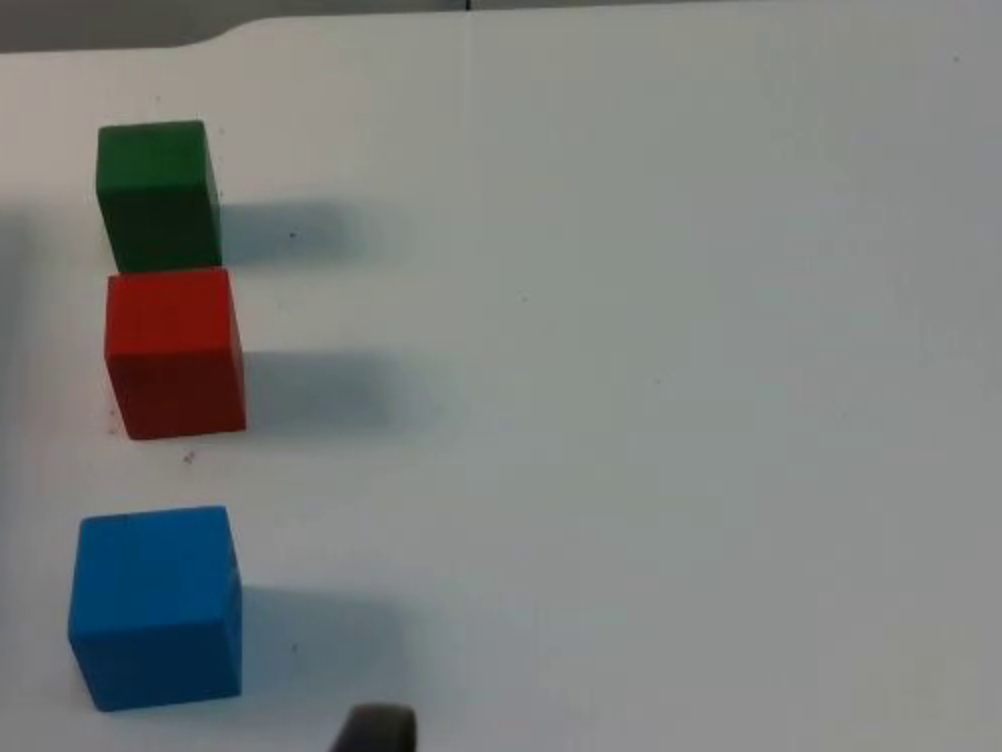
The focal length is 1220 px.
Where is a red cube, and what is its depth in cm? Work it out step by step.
Pixel: (175, 361)
Edge pixels: (165, 273), (180, 434)
Span in pixels = sqrt((180 - 165)^2 + (434 - 273)^2) = 162 px
Actual span ≈ 6.8 cm
Distance from the camera = focal length * actual span / span in pixels = 1220 * 6.8 / 162 = 51.2 cm
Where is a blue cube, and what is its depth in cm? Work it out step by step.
Pixel: (157, 617)
Edge pixels: (145, 512), (163, 705)
Span in pixels = sqrt((163 - 145)^2 + (705 - 512)^2) = 194 px
Actual span ≈ 6.8 cm
Distance from the camera = focal length * actual span / span in pixels = 1220 * 6.8 / 194 = 42.8 cm
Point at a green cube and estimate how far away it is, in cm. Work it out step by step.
Pixel: (157, 191)
Edge pixels: (99, 201), (215, 192)
Span in pixels = sqrt((215 - 99)^2 + (201 - 192)^2) = 116 px
Actual span ≈ 5.1 cm
Distance from the camera = focal length * actual span / span in pixels = 1220 * 5.1 / 116 = 53.6 cm
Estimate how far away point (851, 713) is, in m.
0.43
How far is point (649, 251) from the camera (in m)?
0.61
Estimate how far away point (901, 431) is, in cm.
52.6
